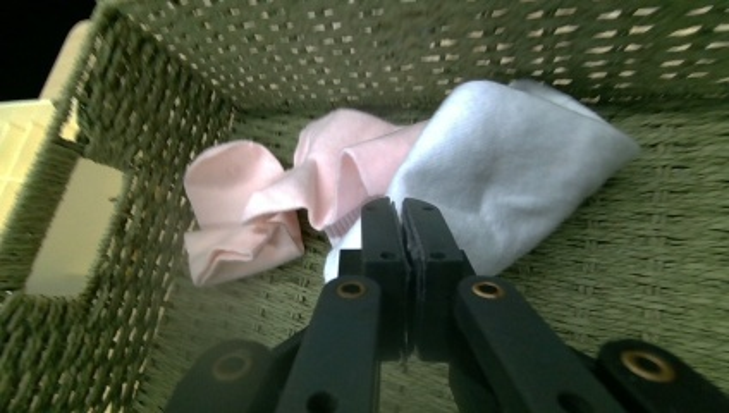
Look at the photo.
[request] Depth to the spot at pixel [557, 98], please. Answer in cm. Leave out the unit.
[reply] 17.9
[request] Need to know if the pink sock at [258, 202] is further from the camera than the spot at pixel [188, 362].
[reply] no
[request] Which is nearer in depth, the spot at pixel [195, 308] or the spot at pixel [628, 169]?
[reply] spot at pixel [628, 169]
